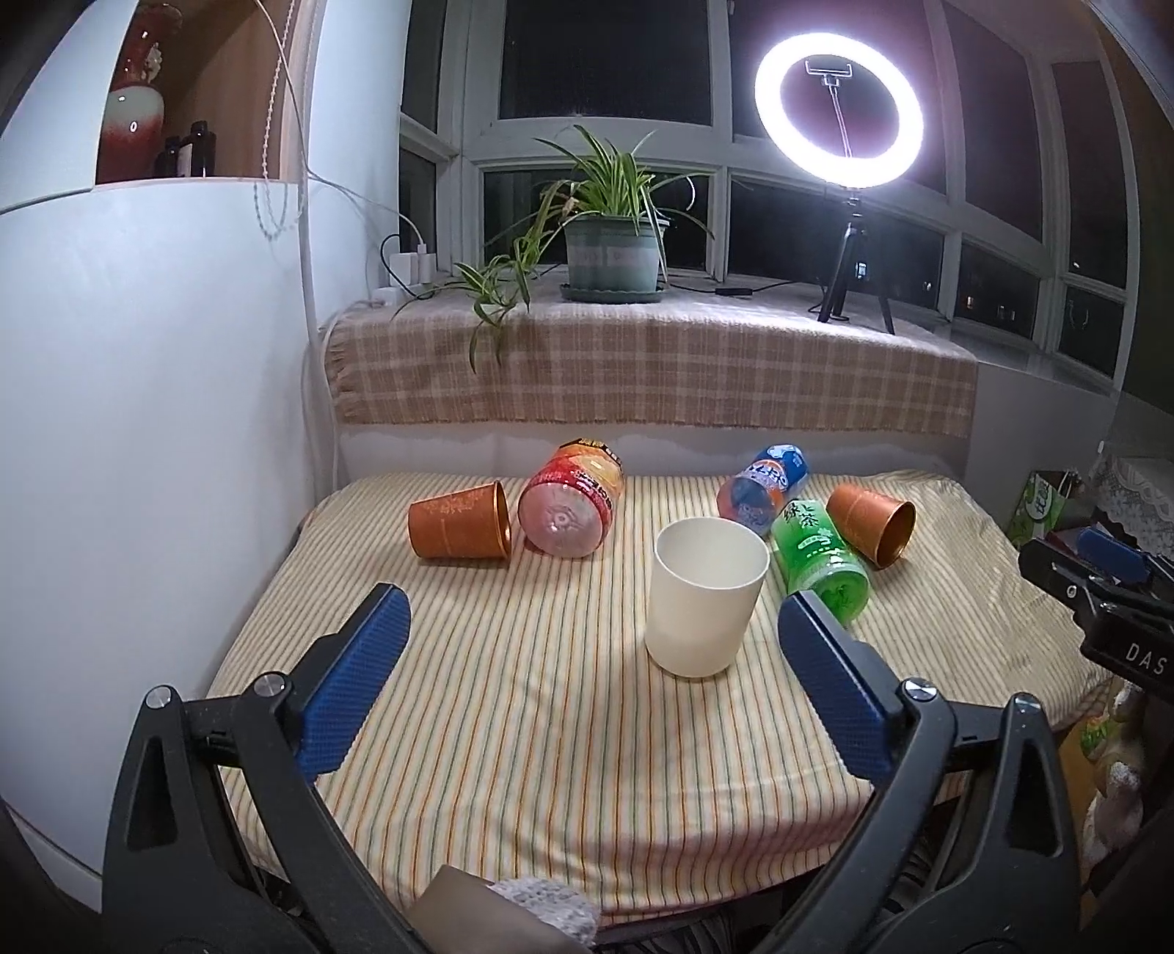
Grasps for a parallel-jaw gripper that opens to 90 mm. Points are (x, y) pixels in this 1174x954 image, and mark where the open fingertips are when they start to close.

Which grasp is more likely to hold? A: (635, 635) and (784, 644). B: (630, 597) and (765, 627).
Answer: B

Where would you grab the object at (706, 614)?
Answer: [[640, 572], [770, 597]]

